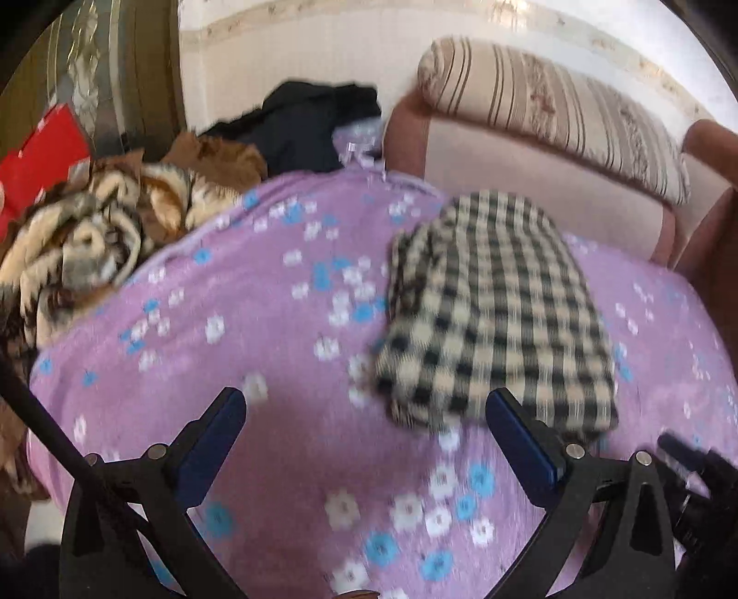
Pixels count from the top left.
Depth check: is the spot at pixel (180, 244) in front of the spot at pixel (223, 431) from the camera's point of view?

No

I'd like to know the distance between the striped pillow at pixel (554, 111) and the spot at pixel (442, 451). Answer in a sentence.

I get 0.629 m.

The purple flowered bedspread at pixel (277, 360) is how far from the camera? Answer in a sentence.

It's about 0.238 m away.

